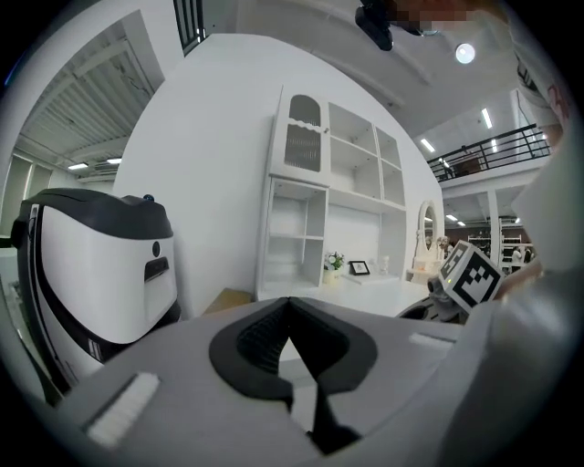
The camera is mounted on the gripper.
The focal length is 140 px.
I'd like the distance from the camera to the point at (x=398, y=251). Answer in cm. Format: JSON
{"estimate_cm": 89.5}
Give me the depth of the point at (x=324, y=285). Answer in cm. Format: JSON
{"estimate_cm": 71.1}
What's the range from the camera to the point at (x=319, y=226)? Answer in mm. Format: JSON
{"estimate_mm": 683}
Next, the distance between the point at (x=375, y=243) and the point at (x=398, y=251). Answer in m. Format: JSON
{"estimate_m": 0.198}
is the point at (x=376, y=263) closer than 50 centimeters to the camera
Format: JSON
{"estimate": false}
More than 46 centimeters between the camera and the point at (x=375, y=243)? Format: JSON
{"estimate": true}
